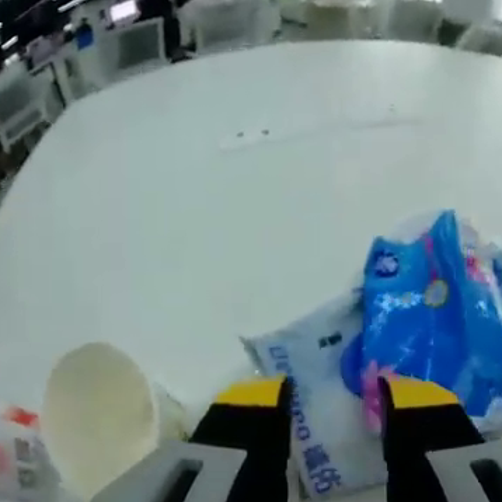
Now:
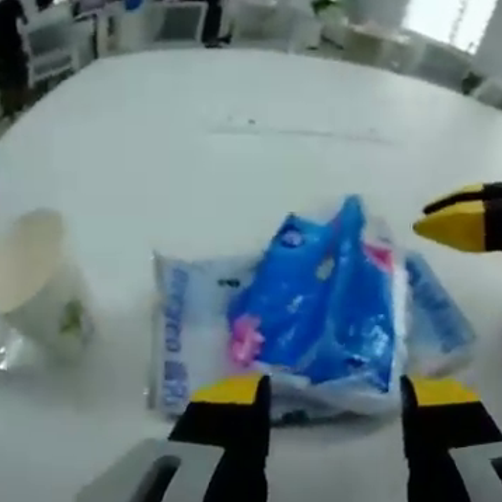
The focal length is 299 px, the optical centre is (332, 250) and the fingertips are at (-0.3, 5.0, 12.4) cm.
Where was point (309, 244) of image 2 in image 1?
[405, 269]
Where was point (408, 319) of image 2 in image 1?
out of view
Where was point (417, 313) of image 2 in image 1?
out of view
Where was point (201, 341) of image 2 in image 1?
[327, 415]
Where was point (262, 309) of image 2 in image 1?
[383, 356]
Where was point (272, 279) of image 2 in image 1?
[381, 319]
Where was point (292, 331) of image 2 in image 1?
[428, 369]
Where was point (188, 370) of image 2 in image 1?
[326, 451]
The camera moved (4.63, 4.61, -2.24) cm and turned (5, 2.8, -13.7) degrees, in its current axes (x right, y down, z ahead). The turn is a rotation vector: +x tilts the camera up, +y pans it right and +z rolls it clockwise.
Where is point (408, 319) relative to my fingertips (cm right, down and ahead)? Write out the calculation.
Same point in image 1: out of view, so can't triangulate
Depth: about 20.5 cm
Right of the camera: about 5.5 cm
Down from the camera: about 4.9 cm
Offset = (right, down, depth) - fingertips = (5.5, 4.9, 20.5) - (-0.3, 5.0, 12.4) = (5.8, -0.1, 8.1) cm
Is that point where the fingertips would close? no
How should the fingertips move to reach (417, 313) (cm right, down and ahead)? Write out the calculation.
Same point in image 1: out of view, so can't triangulate
Depth: about 21.5 cm
Right of the camera: about 6.4 cm
Down from the camera: about 4.7 cm
Offset = (right, down, depth) - fingertips = (6.4, 4.7, 21.5) - (-0.3, 5.0, 12.4) = (6.7, -0.3, 9.1) cm
Is that point where the fingertips would close? no
